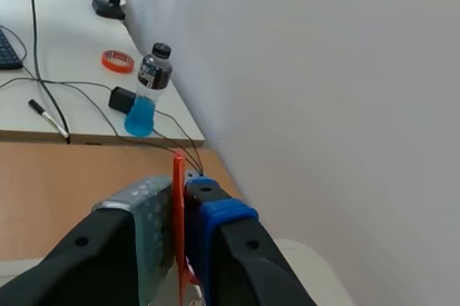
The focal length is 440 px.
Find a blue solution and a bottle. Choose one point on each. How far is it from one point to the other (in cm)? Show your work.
Blue solution: at (140, 118), depth ≈ 102.9 cm
Bottle: at (155, 69), depth ≈ 93.2 cm
Gap across the image ≈ 10.3 cm
Depth gap = 102.9 - 93.2 = 9.7 cm
Total distance = √(gap across the image² + depth gap²) = √(10.3² + 9.7²) = 14.1 cm
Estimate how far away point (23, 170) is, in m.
0.84
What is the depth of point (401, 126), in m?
0.66
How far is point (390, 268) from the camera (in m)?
0.69
